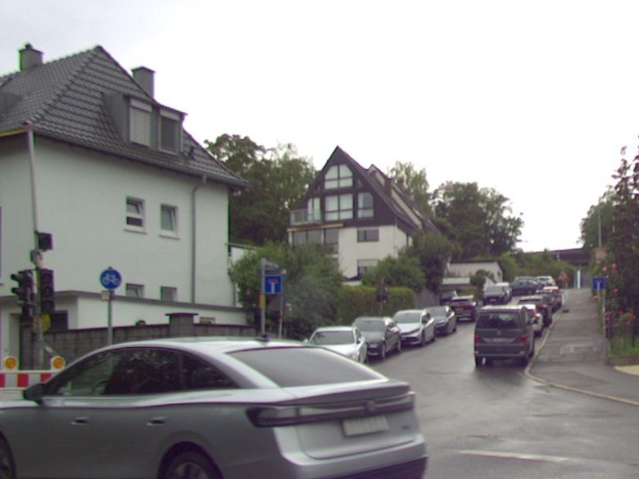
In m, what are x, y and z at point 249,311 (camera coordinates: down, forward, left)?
(2.40, 28.26, 2.31)

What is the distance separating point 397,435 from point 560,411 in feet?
34.9

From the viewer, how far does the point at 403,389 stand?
5.20 meters

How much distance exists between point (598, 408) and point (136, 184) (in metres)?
19.0

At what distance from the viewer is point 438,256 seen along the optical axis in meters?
53.8

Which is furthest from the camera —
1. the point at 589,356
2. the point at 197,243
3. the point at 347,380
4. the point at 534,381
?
the point at 197,243

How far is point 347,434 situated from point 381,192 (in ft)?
241

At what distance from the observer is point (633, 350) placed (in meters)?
25.4

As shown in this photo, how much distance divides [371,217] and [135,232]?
42.2m

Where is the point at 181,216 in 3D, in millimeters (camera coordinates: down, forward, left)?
(-733, 30789, 4853)

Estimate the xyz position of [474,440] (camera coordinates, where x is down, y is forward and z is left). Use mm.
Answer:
(1377, 5532, -1087)

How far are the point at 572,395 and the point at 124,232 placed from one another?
54.6ft

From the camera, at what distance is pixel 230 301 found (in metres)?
32.2

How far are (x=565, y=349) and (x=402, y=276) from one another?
56.5ft

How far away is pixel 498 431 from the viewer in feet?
19.3

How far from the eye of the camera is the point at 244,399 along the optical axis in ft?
18.8

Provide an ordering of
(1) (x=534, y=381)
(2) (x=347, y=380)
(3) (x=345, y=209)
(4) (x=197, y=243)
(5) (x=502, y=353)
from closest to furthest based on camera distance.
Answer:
(2) (x=347, y=380) < (1) (x=534, y=381) < (5) (x=502, y=353) < (4) (x=197, y=243) < (3) (x=345, y=209)

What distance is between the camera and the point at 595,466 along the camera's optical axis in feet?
27.7

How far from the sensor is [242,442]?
549cm

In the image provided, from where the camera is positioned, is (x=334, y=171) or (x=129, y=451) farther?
(x=334, y=171)

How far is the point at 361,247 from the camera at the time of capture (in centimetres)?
6953

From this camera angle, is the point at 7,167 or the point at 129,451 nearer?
the point at 129,451
